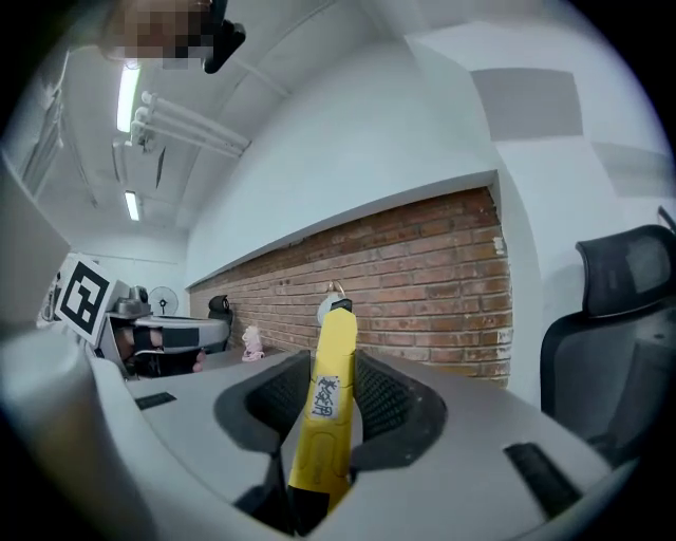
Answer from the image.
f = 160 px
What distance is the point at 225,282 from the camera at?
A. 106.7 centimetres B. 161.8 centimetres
B

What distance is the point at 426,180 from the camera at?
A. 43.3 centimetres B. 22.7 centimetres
A

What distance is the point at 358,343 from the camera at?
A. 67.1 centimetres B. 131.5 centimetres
A

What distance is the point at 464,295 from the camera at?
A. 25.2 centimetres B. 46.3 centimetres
B

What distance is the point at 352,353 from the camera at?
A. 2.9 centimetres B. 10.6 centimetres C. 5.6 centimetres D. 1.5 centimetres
B

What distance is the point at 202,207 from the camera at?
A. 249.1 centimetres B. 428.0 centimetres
A

